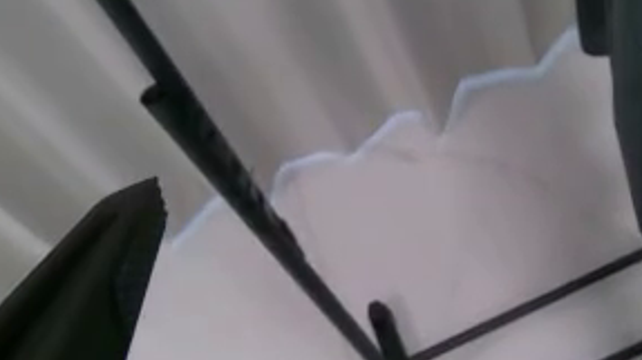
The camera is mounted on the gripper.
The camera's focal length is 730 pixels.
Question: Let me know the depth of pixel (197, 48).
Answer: 1.28m.

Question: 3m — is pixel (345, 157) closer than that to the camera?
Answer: Yes.

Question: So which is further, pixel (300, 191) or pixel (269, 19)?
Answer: Pixel (300, 191).

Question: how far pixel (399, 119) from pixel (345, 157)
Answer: 0.14m.

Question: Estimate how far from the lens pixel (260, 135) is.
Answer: 1.45m.

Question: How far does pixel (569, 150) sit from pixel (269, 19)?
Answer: 0.59m.

